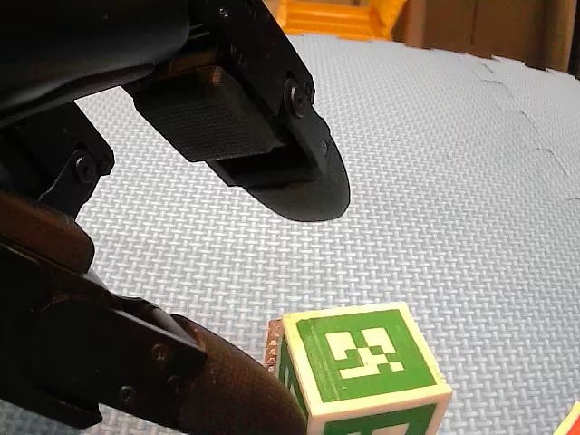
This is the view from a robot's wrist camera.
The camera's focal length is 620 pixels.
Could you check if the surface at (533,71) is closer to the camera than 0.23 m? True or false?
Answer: False.
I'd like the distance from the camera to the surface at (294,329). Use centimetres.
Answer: 14.2 cm.
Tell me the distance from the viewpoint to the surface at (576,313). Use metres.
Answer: 0.194 m.
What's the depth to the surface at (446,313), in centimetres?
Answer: 19.6 cm.
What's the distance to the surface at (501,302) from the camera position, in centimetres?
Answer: 20.0 cm.
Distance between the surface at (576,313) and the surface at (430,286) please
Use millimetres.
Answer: 60 mm.
